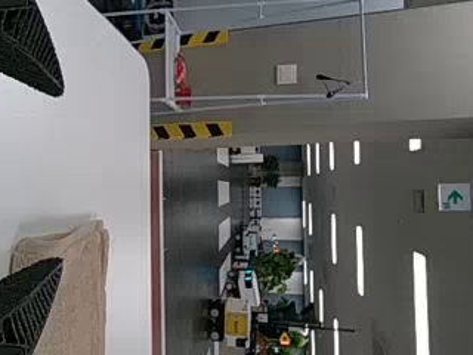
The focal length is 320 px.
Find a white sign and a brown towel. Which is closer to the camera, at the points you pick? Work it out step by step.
White sign: pixel (454, 198), depth ~ 257.8 cm
Brown towel: pixel (74, 332), depth ~ 36.2 cm
Depths: 36.2 < 257.8
Answer: brown towel
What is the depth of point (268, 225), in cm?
1334.3
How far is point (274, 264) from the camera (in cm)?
891.8
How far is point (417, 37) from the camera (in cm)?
186.2
